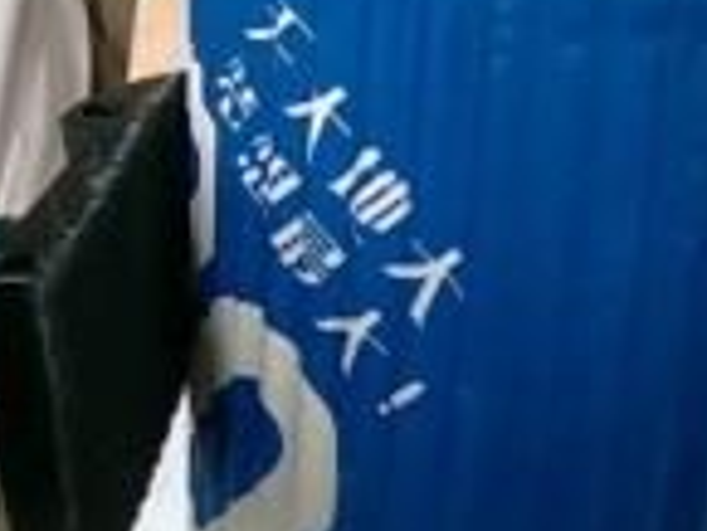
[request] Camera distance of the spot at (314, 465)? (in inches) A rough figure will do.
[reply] 3
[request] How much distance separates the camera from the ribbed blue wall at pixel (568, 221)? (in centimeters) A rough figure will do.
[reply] 6
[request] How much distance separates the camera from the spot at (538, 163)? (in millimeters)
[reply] 63
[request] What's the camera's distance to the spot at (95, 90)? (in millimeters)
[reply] 340
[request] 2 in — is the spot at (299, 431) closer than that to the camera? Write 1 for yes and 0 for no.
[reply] 0
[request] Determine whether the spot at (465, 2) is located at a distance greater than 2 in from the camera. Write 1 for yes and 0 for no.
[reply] 1
